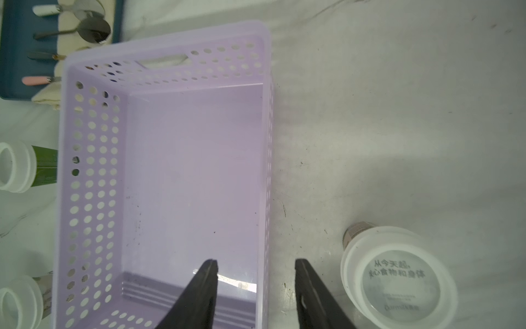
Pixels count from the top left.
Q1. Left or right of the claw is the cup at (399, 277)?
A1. Right.

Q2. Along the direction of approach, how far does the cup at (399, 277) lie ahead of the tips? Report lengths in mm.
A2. ~27mm.

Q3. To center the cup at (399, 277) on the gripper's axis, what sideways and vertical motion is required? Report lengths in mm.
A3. 108mm to the right, 46mm down.

